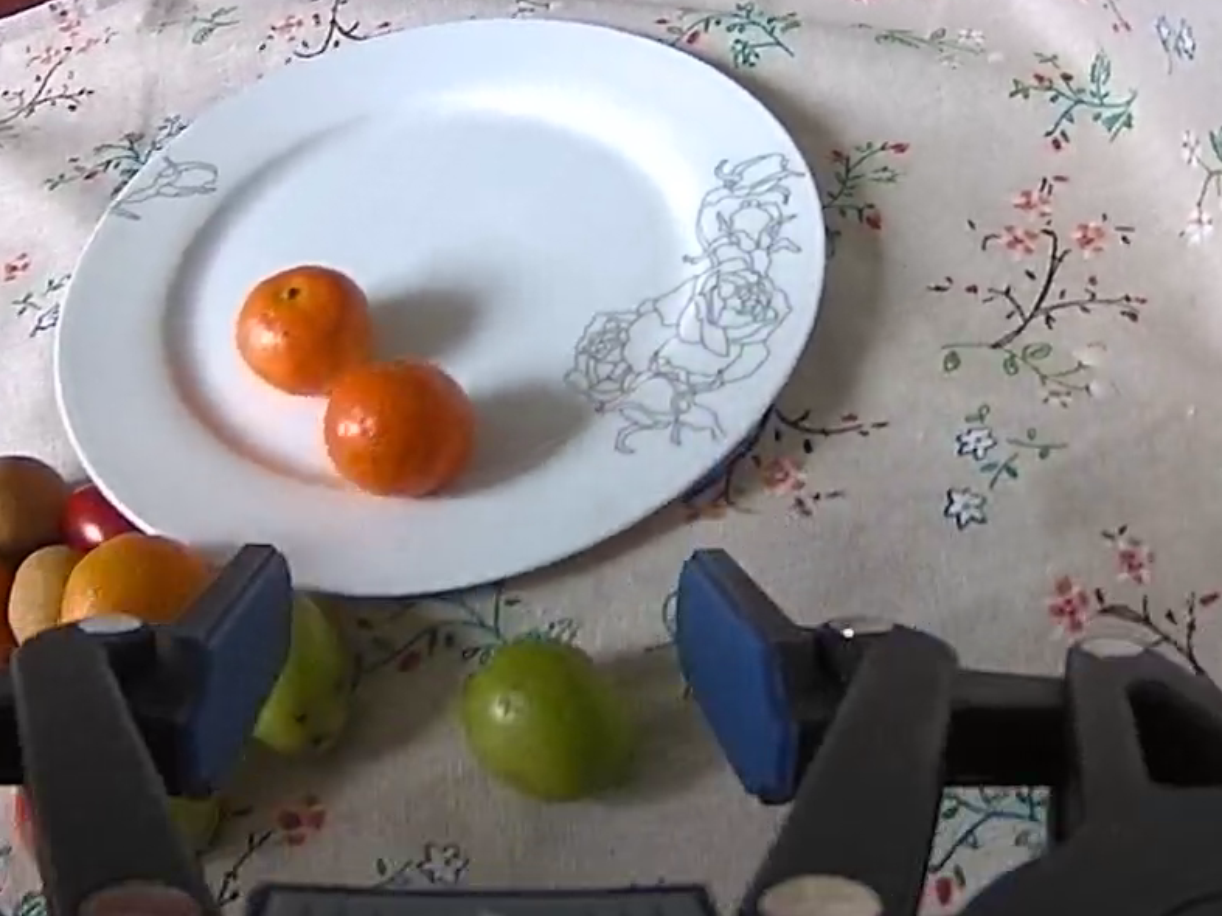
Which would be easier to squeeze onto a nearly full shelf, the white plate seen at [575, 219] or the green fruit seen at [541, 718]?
The green fruit
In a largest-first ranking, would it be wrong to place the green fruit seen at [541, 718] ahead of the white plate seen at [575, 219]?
Yes
